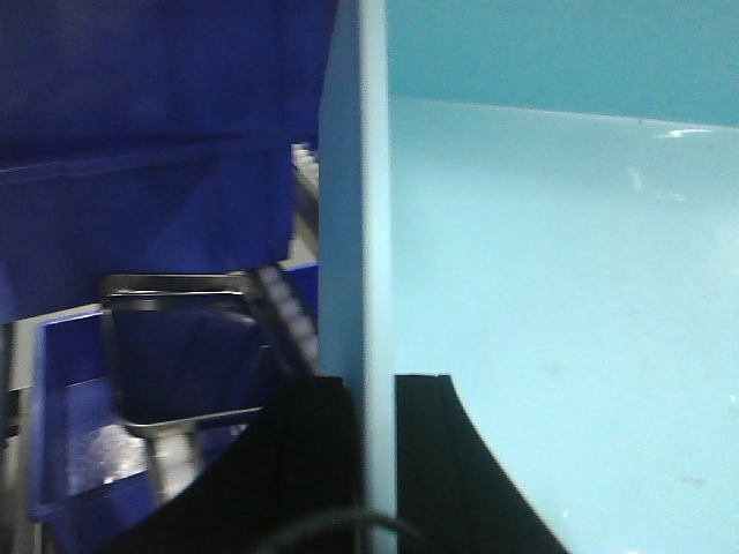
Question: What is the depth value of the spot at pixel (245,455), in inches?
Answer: 3.4

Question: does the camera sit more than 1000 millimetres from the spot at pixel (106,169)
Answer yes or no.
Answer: no

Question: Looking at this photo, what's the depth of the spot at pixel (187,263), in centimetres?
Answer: 69.2

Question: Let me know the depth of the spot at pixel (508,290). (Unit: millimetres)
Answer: 217

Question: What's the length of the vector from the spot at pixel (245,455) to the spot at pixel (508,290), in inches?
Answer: 6.0

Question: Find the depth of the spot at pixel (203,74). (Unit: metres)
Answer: 0.610

